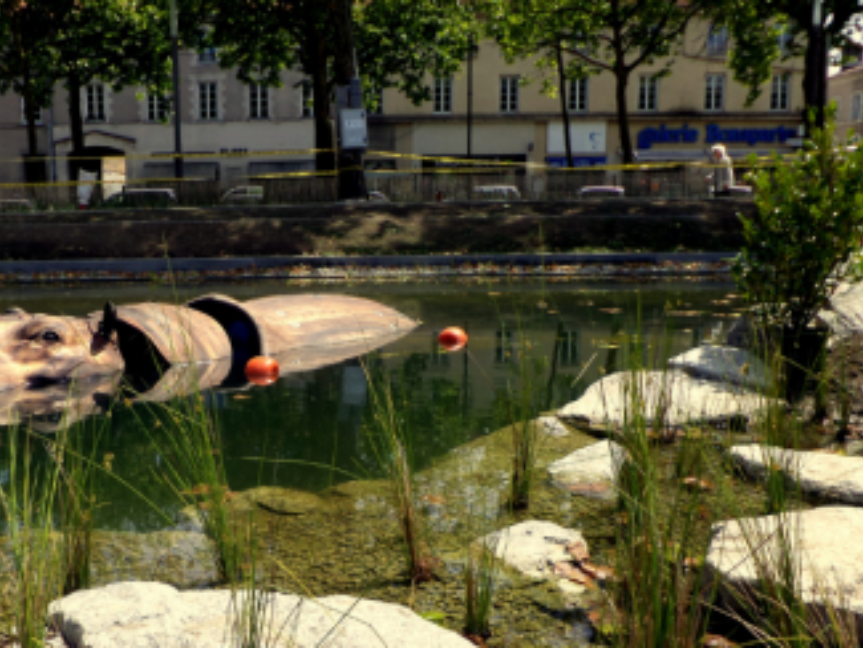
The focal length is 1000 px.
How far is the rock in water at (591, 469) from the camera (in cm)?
490.6
